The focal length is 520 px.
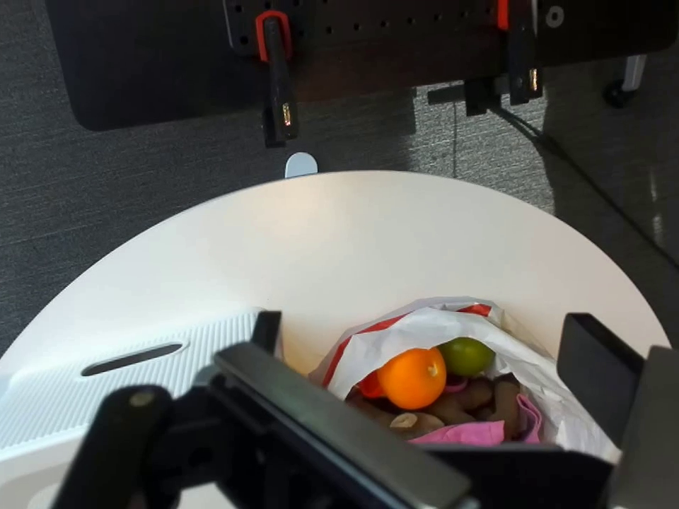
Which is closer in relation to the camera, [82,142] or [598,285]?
[598,285]

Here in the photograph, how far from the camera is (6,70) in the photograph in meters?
1.185

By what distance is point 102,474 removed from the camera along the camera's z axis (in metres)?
0.080

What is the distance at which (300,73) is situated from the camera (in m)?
0.504

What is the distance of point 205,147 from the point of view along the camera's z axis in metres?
1.298

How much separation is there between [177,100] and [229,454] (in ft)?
1.490

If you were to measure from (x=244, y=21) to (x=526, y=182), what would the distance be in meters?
1.126

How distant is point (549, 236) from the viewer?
0.625 meters

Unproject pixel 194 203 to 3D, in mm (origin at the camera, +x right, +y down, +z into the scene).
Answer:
(-372, -132, 1323)

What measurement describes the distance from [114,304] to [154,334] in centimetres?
5.3

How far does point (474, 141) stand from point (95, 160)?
0.965m

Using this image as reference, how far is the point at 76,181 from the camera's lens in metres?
1.265

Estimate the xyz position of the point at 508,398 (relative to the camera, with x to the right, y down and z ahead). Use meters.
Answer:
(0.189, 0.161, 0.584)

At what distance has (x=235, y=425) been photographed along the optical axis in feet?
0.350

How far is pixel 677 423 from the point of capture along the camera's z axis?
94mm

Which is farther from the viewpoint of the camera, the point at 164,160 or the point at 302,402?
the point at 164,160

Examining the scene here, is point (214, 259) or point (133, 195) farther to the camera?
point (133, 195)

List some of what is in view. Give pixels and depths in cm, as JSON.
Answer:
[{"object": "black stand", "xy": [153, 71], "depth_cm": 49.0}, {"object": "green fruit", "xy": [467, 357], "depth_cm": 57.8}, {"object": "grey floor", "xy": [13, 162], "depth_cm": 123.2}]
